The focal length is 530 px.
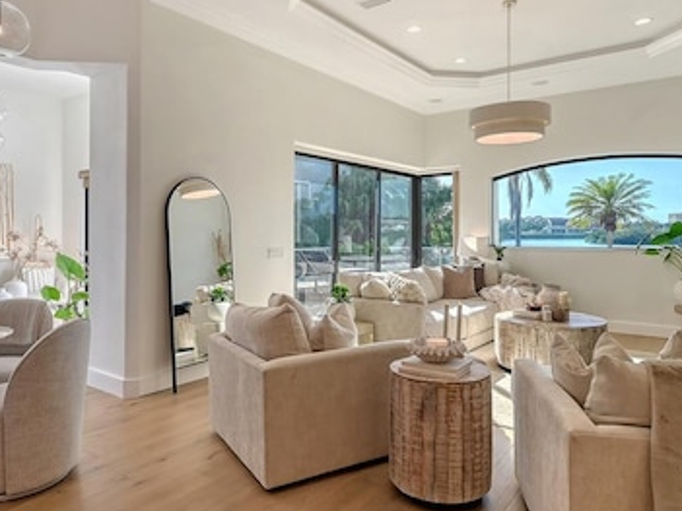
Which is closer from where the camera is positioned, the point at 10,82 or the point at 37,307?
the point at 37,307

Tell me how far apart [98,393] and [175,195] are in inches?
69.1

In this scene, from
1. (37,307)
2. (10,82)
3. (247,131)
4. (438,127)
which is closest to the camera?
(37,307)

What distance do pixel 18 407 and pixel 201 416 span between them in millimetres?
1414

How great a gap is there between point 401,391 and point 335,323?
611 mm

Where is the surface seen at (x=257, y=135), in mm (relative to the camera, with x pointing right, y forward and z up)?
(-857, 5230, 1230)

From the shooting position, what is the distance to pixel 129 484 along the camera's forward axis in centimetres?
285

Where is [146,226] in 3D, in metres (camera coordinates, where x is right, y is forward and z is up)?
(-1.59, 4.21, 0.25)

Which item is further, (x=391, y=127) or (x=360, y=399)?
(x=391, y=127)

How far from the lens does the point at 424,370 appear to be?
8.85ft

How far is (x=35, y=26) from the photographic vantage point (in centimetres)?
389

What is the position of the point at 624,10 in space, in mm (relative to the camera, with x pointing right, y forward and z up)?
(2713, 5049, 2364)

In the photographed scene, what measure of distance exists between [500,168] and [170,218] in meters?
5.36

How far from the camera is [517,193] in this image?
8.05 metres

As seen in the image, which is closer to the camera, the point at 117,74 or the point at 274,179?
the point at 117,74

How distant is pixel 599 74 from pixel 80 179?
24.2 ft

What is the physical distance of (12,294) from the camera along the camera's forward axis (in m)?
6.83

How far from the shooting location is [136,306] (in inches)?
166

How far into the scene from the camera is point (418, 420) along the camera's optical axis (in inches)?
105

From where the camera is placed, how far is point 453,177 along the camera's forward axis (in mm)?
8437

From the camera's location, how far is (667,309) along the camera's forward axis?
22.7 feet

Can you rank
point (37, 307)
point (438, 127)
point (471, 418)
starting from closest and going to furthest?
point (471, 418)
point (37, 307)
point (438, 127)

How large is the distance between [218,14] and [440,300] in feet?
13.6
